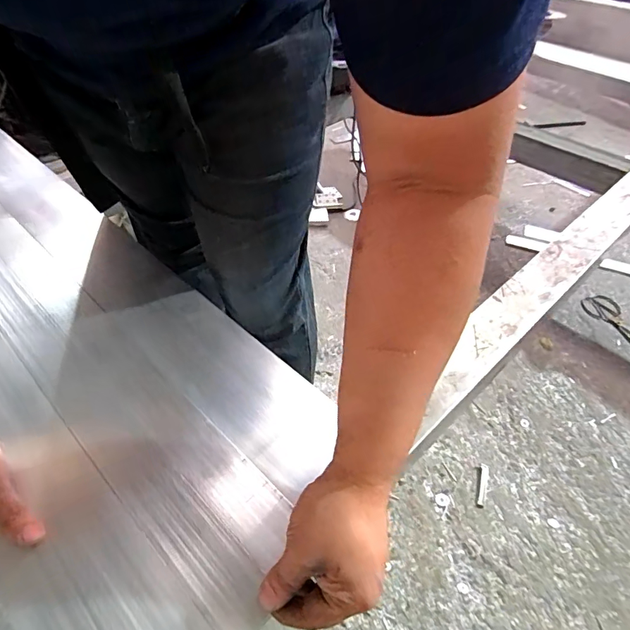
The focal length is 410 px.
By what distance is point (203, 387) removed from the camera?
0.422m

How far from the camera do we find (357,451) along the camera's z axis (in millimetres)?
283

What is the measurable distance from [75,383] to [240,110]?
1.081 feet

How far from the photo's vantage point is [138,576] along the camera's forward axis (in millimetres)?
303

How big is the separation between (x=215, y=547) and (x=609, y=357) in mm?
1215

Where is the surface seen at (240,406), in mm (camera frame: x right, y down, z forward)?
(-75, 92, 409)

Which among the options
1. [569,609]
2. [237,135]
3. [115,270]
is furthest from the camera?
[569,609]

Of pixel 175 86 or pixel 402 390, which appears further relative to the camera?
pixel 175 86

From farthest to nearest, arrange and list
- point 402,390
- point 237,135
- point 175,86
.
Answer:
point 237,135 > point 175,86 > point 402,390

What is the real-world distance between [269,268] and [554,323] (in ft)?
3.298

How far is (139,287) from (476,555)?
793 mm

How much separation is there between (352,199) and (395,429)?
1.472m

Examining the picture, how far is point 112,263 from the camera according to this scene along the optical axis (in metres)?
0.565

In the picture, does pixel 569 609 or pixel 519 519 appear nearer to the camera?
pixel 569 609

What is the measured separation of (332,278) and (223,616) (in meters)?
1.115

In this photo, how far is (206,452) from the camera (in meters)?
0.374

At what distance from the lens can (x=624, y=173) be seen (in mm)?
1071

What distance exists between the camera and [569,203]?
1678mm

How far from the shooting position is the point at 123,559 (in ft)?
1.018

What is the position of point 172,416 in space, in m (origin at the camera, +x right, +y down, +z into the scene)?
(-0.140, 0.100, 0.398)

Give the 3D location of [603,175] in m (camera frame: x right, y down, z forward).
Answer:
(0.760, -0.366, 1.127)

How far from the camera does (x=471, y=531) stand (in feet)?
2.725

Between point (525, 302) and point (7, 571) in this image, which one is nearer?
point (7, 571)
